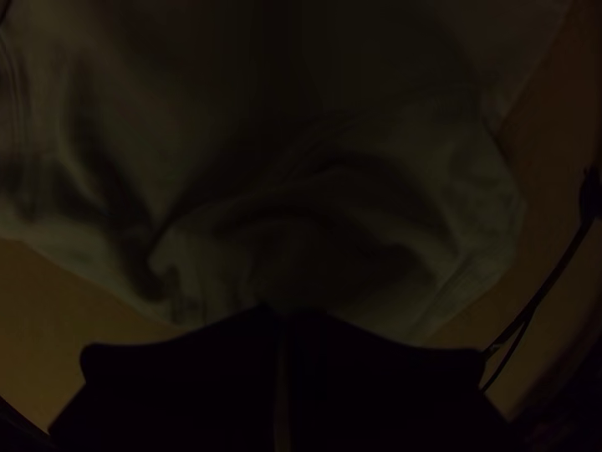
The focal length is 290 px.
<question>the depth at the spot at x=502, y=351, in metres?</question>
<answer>0.20 m</answer>
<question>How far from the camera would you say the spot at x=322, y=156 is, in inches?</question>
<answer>4 in</answer>
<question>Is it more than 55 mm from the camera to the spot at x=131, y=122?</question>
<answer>yes</answer>
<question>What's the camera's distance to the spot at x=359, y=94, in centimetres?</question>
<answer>11 cm</answer>
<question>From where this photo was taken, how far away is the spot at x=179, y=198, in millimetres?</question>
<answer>102 mm</answer>
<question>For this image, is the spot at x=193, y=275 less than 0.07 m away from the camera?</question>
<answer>no</answer>
